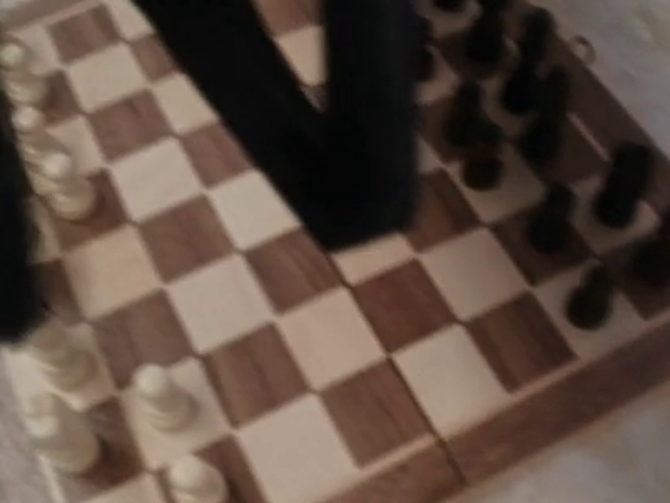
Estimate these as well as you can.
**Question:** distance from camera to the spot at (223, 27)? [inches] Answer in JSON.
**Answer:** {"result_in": 5.3}

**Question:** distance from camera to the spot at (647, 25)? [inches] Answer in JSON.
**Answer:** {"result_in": 16.0}

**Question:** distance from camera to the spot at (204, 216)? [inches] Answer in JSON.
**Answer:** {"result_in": 12.5}

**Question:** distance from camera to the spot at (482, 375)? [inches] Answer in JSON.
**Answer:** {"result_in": 11.1}

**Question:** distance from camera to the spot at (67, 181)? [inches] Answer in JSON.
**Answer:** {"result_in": 12.6}

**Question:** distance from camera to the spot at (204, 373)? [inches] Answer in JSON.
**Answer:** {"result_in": 11.2}

